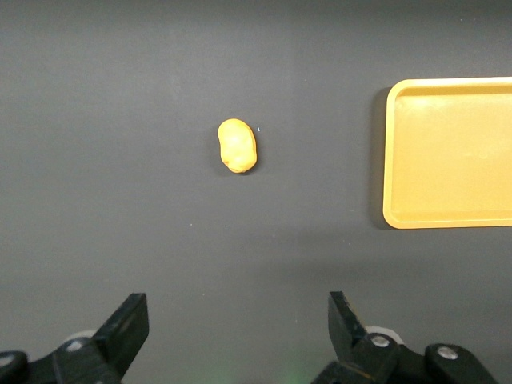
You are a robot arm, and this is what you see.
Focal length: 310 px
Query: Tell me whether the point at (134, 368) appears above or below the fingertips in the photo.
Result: below
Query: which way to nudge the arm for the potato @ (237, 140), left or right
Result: left
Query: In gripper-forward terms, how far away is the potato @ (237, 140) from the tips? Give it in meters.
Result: 0.370
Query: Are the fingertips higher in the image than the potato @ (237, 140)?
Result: no
